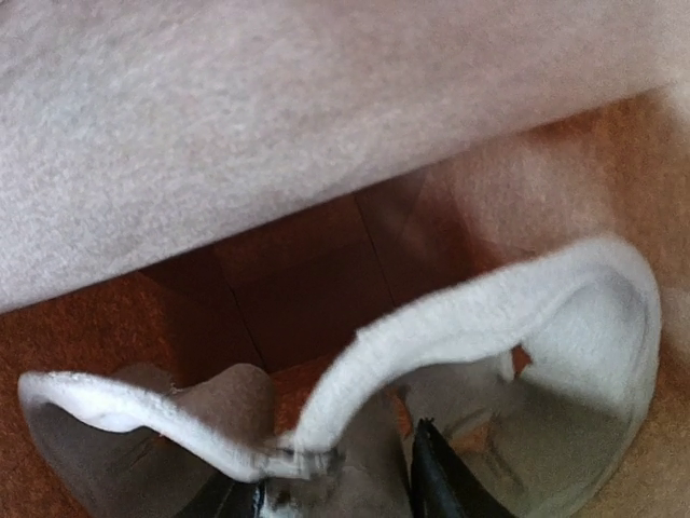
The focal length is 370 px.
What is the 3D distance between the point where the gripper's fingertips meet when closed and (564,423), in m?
0.082

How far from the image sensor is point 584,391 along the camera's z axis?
10.0cm

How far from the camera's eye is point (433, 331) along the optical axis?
2.70 inches

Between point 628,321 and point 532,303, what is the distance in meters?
0.040

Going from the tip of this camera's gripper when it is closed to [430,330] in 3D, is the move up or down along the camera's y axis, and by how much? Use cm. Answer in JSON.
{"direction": "up", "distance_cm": 3.8}

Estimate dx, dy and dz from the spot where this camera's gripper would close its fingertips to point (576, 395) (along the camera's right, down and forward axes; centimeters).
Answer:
(8.2, -0.4, 1.0)

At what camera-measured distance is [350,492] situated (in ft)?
0.234

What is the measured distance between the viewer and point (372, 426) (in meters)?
0.082

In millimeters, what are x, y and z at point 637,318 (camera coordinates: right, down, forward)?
(81, 17, 76)

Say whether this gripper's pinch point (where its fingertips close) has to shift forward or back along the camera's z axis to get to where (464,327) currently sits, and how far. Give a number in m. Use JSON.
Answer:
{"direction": "back", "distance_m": 0.026}

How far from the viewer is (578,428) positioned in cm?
10.2

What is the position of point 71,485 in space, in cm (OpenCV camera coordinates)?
(-8.6, 7.5, 8.4)

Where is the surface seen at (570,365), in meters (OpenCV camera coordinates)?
(0.077, 0.036, 0.101)

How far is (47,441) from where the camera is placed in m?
0.082

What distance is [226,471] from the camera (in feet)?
0.212

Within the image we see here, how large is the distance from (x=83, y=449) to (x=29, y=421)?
0.022m

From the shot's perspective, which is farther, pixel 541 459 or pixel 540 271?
pixel 541 459

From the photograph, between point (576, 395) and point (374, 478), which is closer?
point (374, 478)

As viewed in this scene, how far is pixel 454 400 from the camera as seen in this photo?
0.371ft

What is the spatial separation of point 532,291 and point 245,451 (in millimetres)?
66

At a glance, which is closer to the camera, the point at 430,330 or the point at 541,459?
the point at 430,330

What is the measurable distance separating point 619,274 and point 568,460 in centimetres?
7.1

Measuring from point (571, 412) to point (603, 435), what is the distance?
0.59 inches

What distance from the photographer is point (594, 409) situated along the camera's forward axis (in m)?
0.098

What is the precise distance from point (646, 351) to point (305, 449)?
0.094 meters
